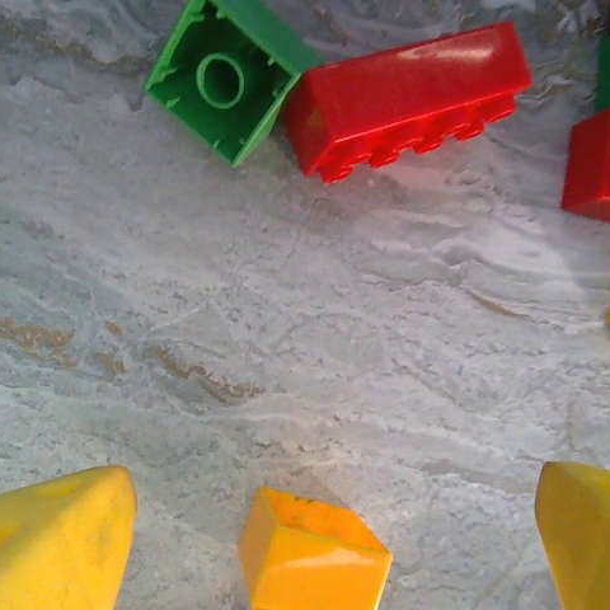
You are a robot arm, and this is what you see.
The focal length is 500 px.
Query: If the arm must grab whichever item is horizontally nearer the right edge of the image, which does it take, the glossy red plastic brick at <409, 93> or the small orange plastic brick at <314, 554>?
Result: the glossy red plastic brick
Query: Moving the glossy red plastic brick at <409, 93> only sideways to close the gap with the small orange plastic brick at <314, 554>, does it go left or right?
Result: left
